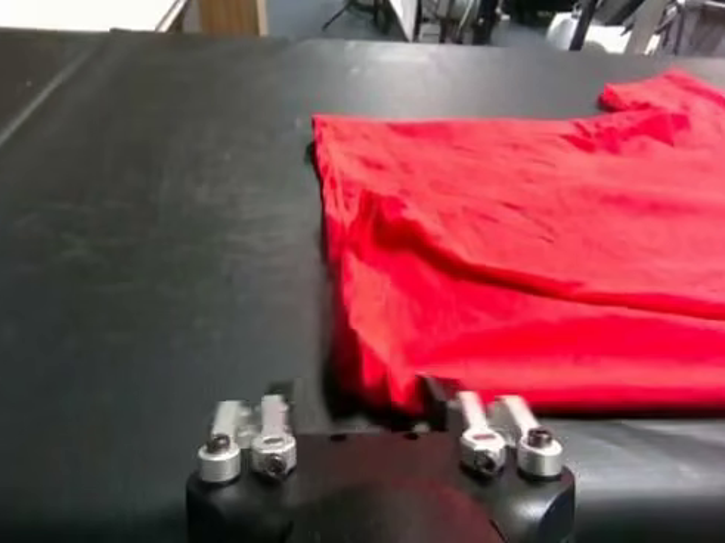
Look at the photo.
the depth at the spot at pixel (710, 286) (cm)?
That's 30 cm.
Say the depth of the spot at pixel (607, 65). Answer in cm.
Depth: 61 cm.
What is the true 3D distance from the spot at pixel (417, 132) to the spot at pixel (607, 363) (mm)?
243 mm
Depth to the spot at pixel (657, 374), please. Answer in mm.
About 266 mm from the camera.
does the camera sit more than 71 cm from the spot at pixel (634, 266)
No.
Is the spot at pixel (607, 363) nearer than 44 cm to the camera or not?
Yes.
